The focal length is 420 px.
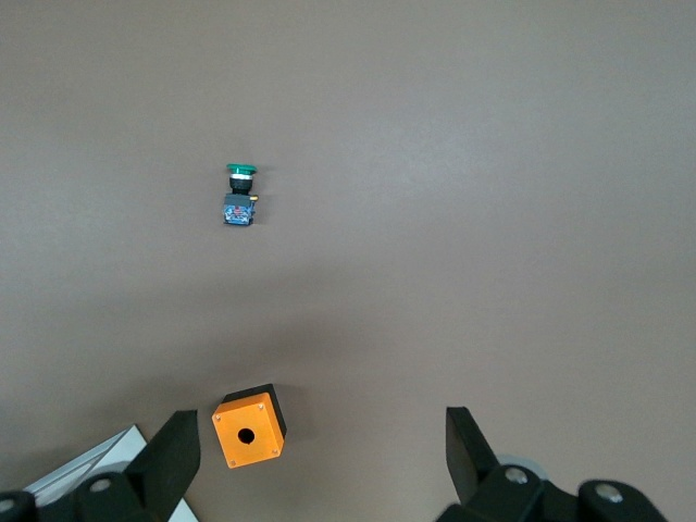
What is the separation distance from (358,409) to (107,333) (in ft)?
1.238

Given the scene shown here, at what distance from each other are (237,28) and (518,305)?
0.528 metres

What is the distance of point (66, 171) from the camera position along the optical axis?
56.7 cm

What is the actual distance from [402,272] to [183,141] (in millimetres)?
345

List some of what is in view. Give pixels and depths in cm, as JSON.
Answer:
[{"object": "orange box", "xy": [248, 426], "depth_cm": 54.9}, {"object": "table", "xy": [489, 218], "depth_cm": 57.2}]

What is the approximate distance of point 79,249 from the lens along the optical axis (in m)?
0.582

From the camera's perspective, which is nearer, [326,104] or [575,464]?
[326,104]

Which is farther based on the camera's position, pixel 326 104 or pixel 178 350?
pixel 178 350

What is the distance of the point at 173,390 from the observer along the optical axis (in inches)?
23.98

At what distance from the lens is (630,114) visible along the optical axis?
1.807 ft

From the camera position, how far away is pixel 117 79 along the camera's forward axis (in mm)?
550

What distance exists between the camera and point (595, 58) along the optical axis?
1.776 feet

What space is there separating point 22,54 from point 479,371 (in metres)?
0.750

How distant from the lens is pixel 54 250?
0.582 meters

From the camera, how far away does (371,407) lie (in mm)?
611

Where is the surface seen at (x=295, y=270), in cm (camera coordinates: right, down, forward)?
(-7.7, 1.0, 58.4)

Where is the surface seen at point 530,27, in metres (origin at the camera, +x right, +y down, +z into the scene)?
(0.231, -0.303, 0.537)
